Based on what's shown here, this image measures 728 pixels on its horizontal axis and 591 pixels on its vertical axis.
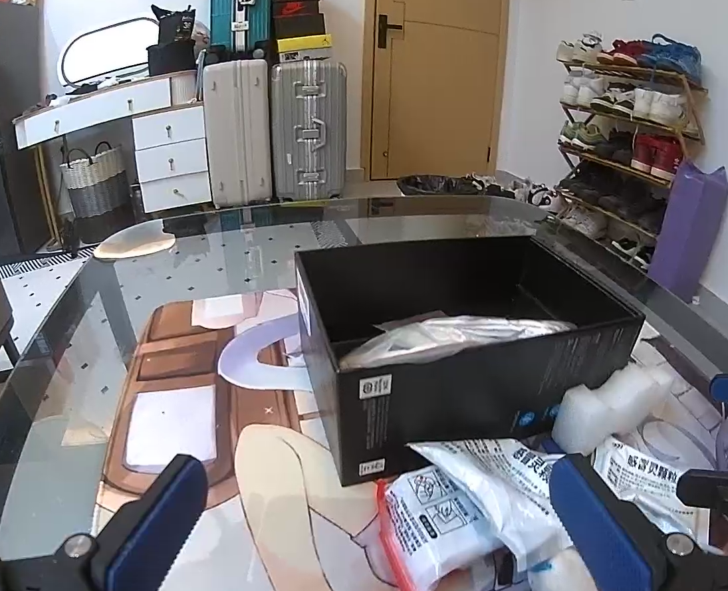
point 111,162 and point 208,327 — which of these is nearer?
point 208,327

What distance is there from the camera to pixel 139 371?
0.255 m

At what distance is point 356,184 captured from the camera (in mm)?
2408

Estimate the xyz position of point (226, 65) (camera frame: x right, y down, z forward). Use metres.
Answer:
(-0.608, -1.028, 1.530)

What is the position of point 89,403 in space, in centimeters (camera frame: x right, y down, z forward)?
(-19.0, 6.8, 22.7)

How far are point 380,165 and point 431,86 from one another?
606 mm

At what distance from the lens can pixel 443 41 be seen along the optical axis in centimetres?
212.3

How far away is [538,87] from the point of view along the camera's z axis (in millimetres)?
2054

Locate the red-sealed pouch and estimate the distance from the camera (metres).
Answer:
[429,528], 0.139 metres

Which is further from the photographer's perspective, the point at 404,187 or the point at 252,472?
the point at 404,187

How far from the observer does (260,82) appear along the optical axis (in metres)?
1.612

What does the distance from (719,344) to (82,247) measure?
7.558 ft

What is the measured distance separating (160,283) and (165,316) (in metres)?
0.089

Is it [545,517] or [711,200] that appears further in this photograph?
[711,200]

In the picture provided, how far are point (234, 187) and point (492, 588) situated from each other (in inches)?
76.10

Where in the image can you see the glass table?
[49, 375]

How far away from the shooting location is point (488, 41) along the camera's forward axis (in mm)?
2164

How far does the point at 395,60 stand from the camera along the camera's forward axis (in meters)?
2.137

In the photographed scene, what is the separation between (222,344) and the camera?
28.5 cm
